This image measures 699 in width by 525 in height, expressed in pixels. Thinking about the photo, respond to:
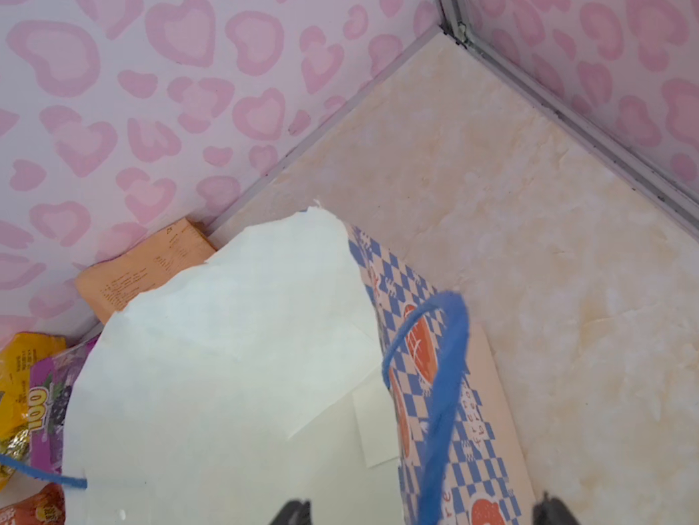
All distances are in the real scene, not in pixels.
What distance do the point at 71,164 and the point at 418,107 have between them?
0.413m

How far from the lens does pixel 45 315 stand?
0.681 meters

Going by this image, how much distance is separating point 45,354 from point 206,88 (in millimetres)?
403

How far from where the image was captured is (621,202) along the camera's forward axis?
42.1cm

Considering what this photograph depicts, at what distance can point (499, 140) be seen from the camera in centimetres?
51.2

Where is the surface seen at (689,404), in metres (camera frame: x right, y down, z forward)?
(0.289, 0.113, 0.337)

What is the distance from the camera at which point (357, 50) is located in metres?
0.627

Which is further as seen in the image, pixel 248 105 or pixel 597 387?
pixel 248 105

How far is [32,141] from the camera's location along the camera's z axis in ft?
1.756

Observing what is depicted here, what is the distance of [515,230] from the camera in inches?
18.26

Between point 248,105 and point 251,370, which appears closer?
point 251,370

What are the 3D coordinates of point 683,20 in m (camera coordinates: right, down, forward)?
(0.274, -0.186, 0.330)

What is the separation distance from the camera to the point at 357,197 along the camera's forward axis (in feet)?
1.887

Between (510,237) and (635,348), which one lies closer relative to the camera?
(635,348)

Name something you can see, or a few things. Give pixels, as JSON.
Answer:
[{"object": "blue cord", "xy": [441, 381]}, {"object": "paper bag", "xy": [226, 396]}]

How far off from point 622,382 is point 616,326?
0.159ft

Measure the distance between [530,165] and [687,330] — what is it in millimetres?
225

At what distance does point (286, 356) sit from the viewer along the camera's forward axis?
371mm
